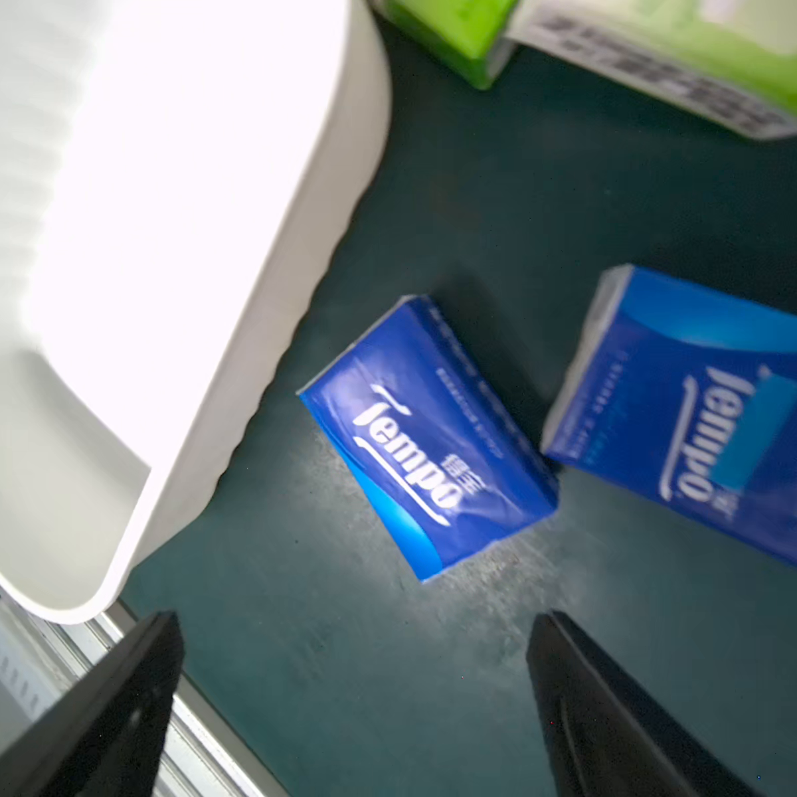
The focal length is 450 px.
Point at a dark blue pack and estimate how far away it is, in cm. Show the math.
Location: (428, 440)
Edge pixels: (361, 336), (496, 541)
Size in pixels = √((496 − 361)² + (541 − 336)²) = 245 px
Actual size ≈ 7.5 cm
Distance from the camera = focal length × actual size ÷ size in pixels = 450 × 7.5 ÷ 245 = 13.8 cm
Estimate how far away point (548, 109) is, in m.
0.140
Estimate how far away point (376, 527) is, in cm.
18.6
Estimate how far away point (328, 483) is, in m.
0.191
